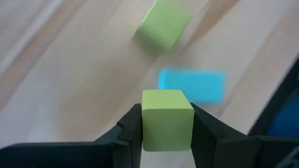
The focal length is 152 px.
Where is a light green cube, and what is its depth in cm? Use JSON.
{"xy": [167, 120], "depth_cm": 8.4}
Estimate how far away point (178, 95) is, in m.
0.103
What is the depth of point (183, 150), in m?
0.090
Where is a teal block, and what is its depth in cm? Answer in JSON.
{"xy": [191, 86], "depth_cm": 13.1}
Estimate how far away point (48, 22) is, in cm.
11.7
